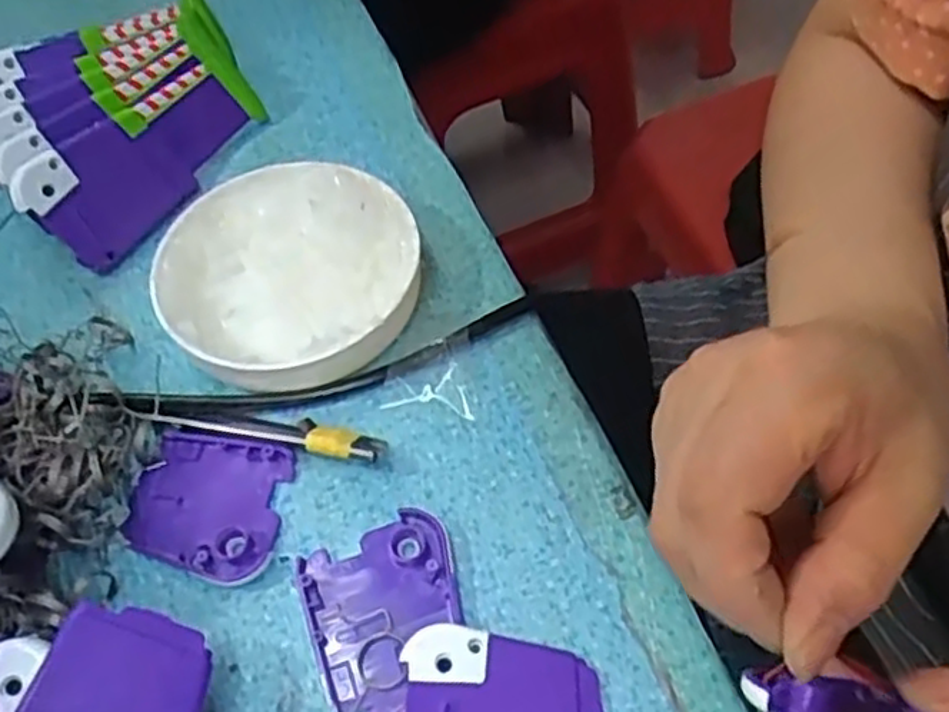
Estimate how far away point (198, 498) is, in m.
0.32
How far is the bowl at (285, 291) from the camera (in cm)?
36.5
